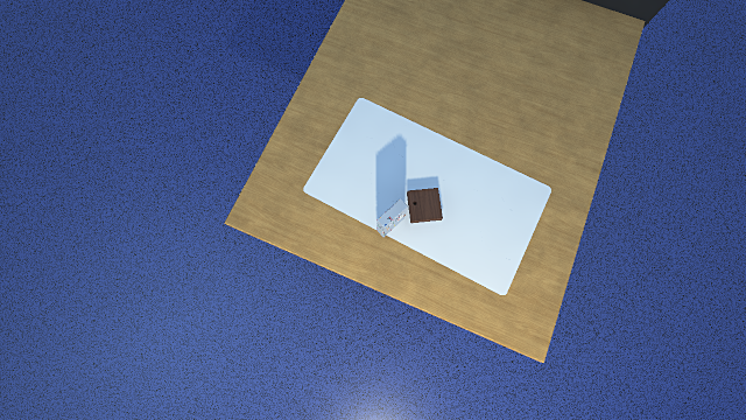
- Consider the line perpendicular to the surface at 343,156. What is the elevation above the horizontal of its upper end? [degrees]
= 90
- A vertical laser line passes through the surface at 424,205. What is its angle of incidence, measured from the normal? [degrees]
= 0
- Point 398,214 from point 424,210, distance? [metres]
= 0.12
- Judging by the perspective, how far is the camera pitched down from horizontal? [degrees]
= 75
